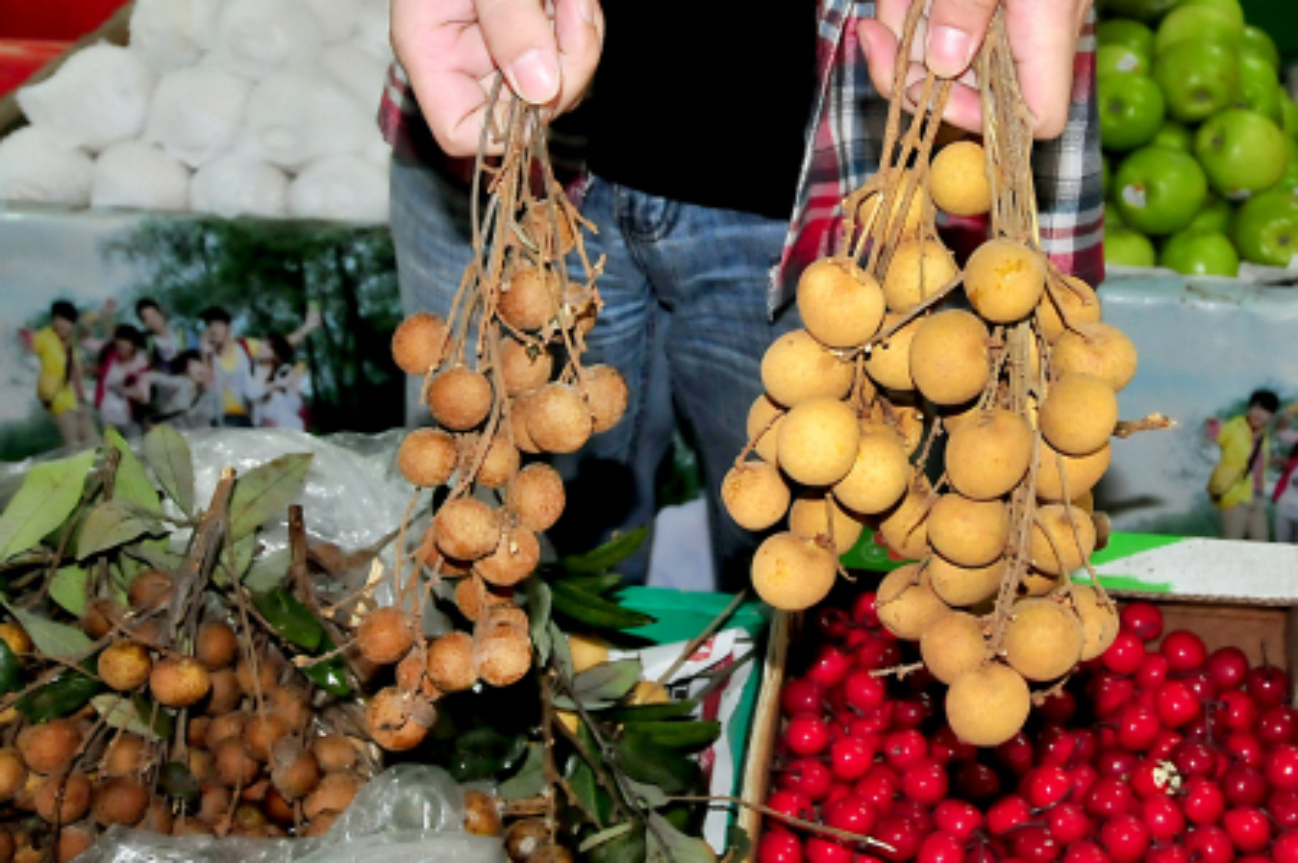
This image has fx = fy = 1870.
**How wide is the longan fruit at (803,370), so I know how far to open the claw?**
2.7 centimeters

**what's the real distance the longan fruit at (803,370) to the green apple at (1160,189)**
62.5 centimeters

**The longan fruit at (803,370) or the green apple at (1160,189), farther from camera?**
the green apple

